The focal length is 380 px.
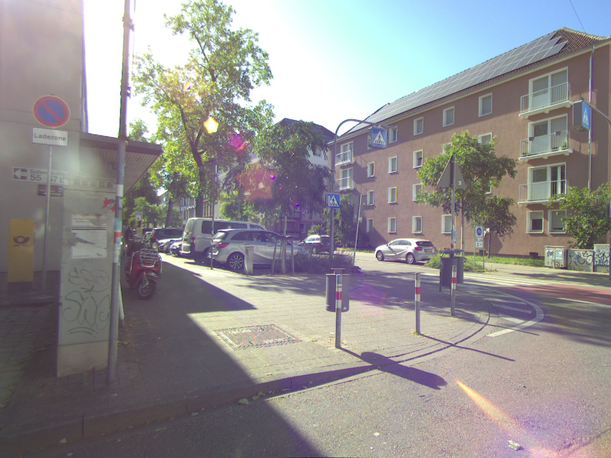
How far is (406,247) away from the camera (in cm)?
2133

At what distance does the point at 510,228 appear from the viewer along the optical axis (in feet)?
75.3

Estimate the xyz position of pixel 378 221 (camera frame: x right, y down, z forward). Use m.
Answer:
(7.24, -0.67, 37.03)

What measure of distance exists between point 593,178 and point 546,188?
2.77 m

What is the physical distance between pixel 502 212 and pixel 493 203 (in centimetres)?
75

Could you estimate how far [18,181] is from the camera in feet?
32.3

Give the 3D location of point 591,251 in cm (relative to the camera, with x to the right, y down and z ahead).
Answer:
(1384, 104, 1751)

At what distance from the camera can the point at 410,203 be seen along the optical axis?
3331cm

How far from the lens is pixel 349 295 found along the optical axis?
8328 millimetres

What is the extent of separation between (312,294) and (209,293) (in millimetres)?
2183

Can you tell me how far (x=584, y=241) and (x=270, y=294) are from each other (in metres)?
19.0

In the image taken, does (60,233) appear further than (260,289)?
No

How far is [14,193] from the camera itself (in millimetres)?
9815

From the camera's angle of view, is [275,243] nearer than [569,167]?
Yes

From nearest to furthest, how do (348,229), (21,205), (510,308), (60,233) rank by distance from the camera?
(60,233)
(510,308)
(21,205)
(348,229)

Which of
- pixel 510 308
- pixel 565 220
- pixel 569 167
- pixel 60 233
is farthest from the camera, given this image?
pixel 569 167

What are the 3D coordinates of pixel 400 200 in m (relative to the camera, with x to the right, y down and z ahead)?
(8.79, -2.51, 34.24)

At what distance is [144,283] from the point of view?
23.8 ft

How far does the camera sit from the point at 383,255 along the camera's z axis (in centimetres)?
2327

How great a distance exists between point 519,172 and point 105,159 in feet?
78.6

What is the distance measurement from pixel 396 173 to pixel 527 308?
28.7 metres

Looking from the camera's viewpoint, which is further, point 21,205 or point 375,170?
point 375,170

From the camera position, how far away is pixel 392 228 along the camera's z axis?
35721 millimetres
